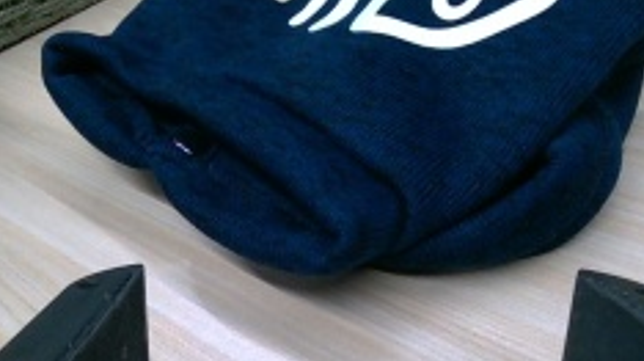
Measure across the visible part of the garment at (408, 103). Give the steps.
Actual size ≈ 21.2 cm
Endpoints: (56, 103), (637, 103)
Apparent size = 637 - 56 = 581 px
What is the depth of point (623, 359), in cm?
8.2
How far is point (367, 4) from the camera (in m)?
0.232
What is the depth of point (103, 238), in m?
0.223
